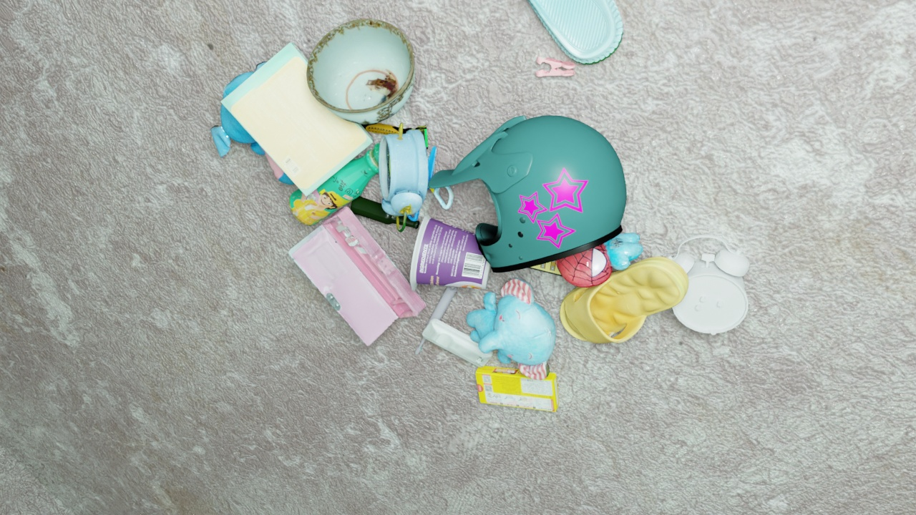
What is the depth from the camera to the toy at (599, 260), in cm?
99.7
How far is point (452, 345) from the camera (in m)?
1.210
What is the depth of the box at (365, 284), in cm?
117.2
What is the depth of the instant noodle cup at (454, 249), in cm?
109.5
